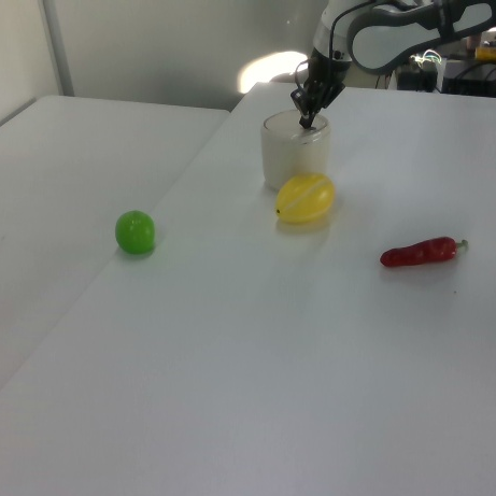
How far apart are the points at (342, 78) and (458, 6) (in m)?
0.301
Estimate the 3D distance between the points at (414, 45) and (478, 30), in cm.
9.1
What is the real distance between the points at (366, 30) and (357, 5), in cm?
9.7
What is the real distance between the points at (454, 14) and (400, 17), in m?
0.079
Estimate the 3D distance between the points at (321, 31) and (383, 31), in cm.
17.6
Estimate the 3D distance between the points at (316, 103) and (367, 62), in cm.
23.8
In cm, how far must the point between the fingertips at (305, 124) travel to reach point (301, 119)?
2.0
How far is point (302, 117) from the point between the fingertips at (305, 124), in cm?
2.5
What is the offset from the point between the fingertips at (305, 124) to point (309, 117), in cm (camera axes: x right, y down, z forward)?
0.5, -0.7, -2.7
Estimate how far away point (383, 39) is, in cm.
100.1
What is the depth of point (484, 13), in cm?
92.7
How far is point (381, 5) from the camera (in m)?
1.037
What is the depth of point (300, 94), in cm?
123.5
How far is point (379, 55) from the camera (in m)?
1.016
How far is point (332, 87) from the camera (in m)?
1.254
